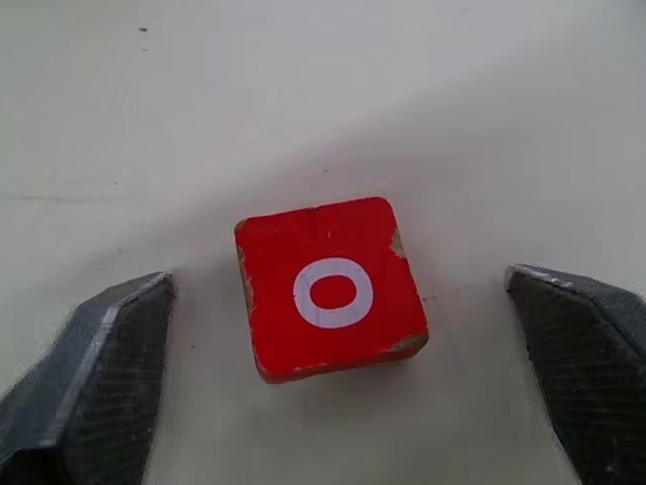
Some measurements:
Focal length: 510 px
**Question:** Tell me how far into the scene point (319, 325) sits, measured from the camera. Report lengths in cm.
**Answer:** 9.1 cm.

**Question:** Measure how much further back point (175, 193) is relative to point (78, 338). Report lengths in cm.
**Answer:** 4.8 cm.

**Question:** How far back from the lens is point (469, 269)? Report lengths in cm.
**Answer:** 11.0 cm.

**Question:** How far is point (432, 364) to point (237, 427)? Report lengths in cm.
**Answer:** 4.0 cm.

**Question:** Checking: how far is point (253, 280) from my camera right now? Report lengths in cm.
**Answer:** 9.4 cm.

**Question:** What distance separates point (432, 364) from the camera? Report lengths in cm.
**Answer:** 10.1 cm.

**Question:** Estimate the distance from the camera to point (237, 427). Report lengths in cm.
**Answer:** 9.3 cm.

**Question:** How far are point (319, 325) and point (78, 338) from each other? Report lengths in cm.
**Answer:** 4.1 cm.

